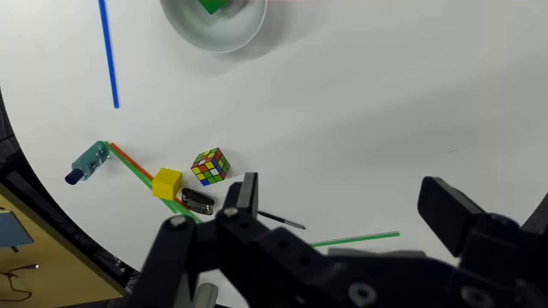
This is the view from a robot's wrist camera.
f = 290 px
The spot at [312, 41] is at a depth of 50.5 cm.
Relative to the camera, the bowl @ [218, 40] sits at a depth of 48.0 cm.
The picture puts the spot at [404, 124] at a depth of 57.8 cm.
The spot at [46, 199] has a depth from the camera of 99.4 cm.
